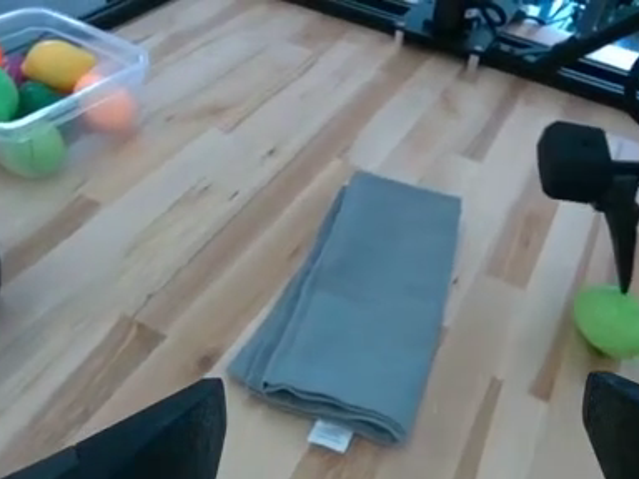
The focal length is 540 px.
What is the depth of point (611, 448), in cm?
9.6
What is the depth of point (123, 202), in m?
0.476
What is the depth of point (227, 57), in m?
0.656
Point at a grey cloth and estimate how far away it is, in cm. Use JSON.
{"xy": [335, 360], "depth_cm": 36.5}
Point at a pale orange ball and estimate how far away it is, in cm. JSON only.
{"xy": [108, 113], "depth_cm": 50.7}
